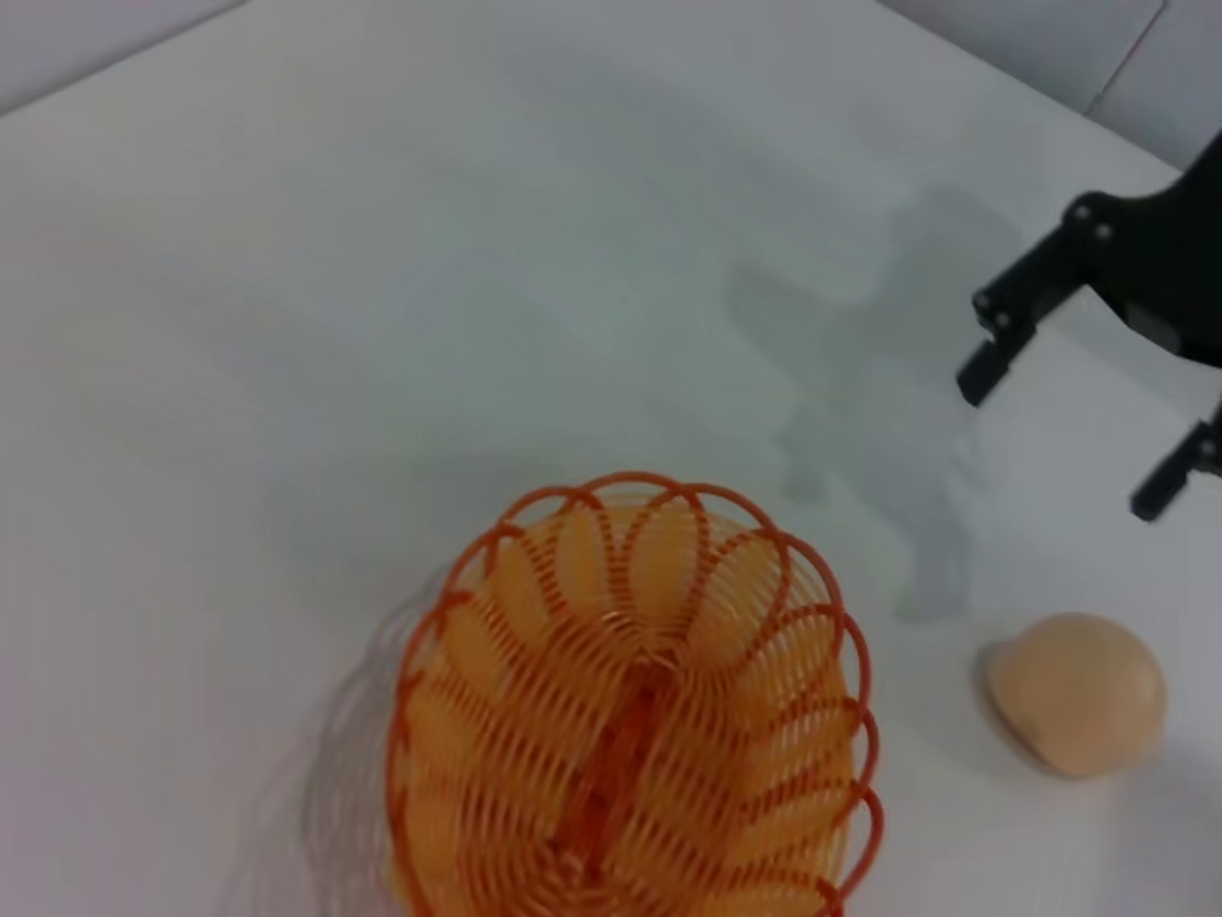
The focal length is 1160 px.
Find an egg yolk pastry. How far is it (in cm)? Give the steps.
Position in the image: (1079, 694)
Edge pixels: (1000, 726), (1159, 665)
Size in pixels = √((1159 - 1000)² + (726 - 665)²) = 170 px
True size ≈ 5.8 cm
Distance = focal length · true size / size in pixels = 1160 · 5.8 / 170 = 39.6 cm
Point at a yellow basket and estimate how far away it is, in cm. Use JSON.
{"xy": [631, 726], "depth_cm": 34.7}
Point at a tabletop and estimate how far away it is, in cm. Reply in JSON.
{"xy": [384, 230], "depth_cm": 48.6}
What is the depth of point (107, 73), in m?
0.49
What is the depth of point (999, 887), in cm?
37.8
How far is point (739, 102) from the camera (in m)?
0.65
